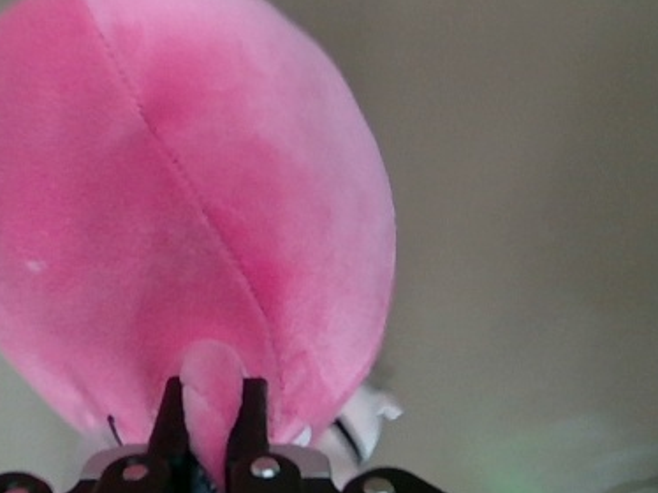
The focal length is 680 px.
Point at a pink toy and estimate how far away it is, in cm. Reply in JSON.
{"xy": [169, 206], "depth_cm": 16.4}
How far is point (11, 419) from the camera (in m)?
0.542
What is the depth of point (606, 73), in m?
0.522
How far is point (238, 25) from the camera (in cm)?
17.9
